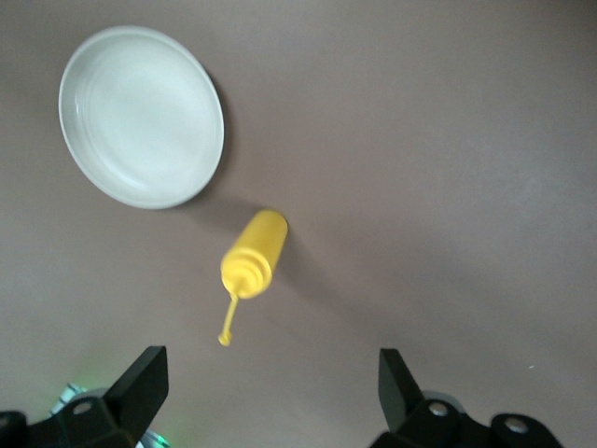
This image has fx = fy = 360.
**Is the gripper going to be short of the yellow squeeze bottle even after moving 9cm in the direction it points?**
yes

**hand lined up w/ the yellow squeeze bottle to within 1.5cm?**
no

